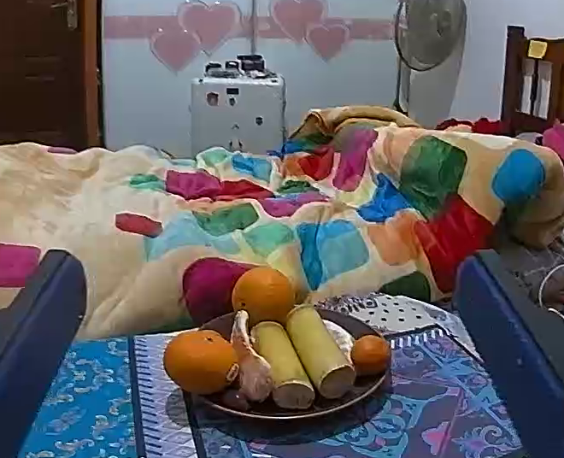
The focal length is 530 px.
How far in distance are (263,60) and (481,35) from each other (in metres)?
0.915

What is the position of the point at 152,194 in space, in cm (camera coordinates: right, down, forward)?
(-26.3, -6.6, 105.0)

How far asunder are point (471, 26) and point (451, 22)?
0.418 feet

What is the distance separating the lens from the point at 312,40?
2.297m

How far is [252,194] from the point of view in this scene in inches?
46.72

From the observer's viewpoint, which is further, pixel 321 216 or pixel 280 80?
pixel 280 80

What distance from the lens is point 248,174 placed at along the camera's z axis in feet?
4.203

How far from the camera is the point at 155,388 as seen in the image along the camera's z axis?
46.7 cm

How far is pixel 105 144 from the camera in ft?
7.291

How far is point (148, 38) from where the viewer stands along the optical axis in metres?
2.106

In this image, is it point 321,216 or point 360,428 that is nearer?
point 360,428

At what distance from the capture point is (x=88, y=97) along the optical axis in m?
2.095

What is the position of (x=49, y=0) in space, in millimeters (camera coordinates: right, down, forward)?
(-1241, -1157, 2389)

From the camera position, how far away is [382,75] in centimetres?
245.3

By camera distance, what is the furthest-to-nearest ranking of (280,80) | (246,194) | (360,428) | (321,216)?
(280,80) > (246,194) > (321,216) > (360,428)

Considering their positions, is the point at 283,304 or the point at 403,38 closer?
the point at 283,304

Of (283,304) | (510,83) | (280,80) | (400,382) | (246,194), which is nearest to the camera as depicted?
(400,382)

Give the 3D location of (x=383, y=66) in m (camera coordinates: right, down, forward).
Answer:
(0.499, -0.781, 2.440)

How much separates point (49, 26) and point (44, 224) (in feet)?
6.909

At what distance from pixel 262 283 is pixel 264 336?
0.059 meters

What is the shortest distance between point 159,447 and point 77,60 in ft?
8.511

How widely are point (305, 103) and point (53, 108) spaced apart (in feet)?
4.498

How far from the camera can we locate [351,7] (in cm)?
229.1
